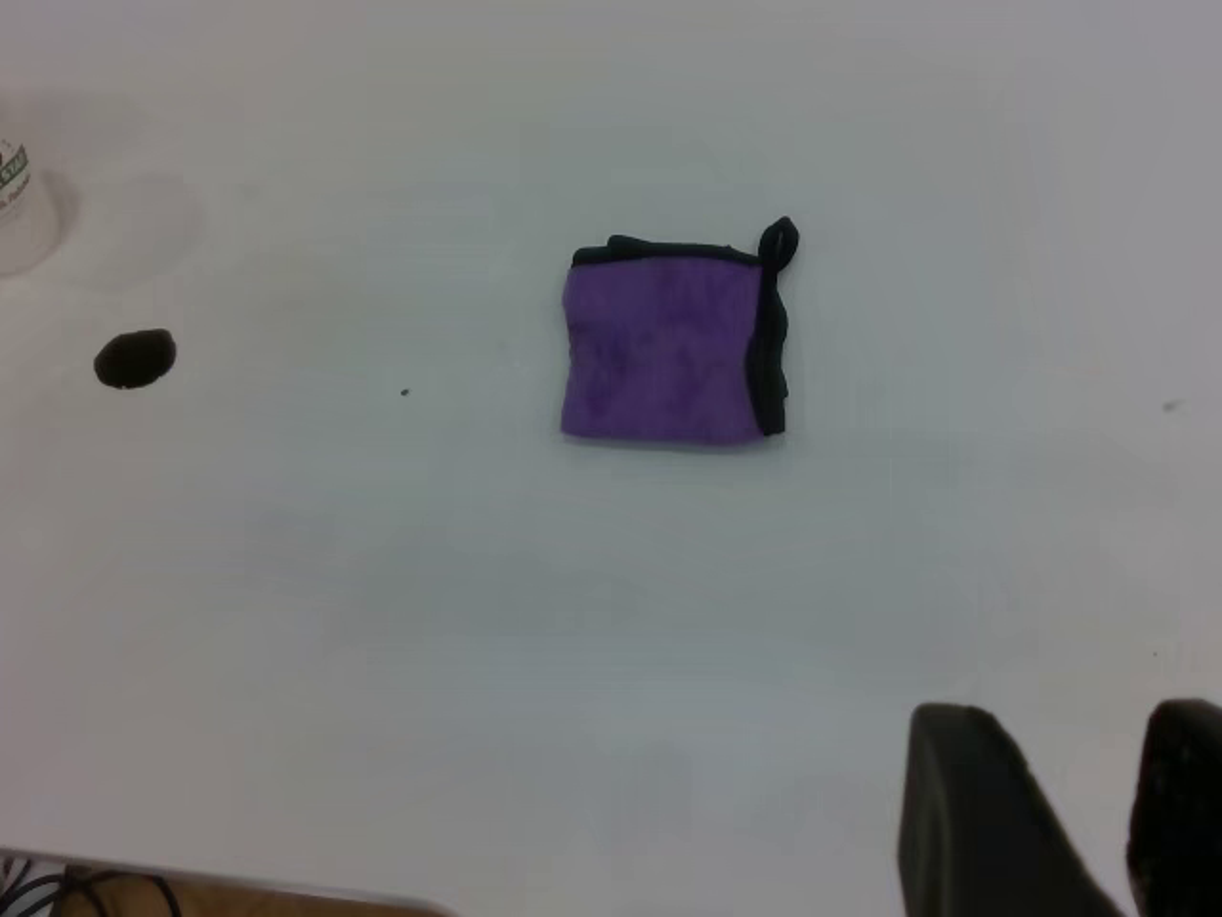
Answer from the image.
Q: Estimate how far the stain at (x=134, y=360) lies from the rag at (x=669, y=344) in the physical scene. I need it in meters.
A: approx 0.286 m
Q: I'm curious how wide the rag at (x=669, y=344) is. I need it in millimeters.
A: It's about 112 mm across.
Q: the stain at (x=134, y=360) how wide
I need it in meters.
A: I'd say 0.044 m.
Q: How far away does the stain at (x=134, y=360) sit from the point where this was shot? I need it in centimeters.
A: Somewhere near 62.3 cm.
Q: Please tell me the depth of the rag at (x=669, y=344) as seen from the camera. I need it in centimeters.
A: Roughly 58.3 cm from the viewpoint.
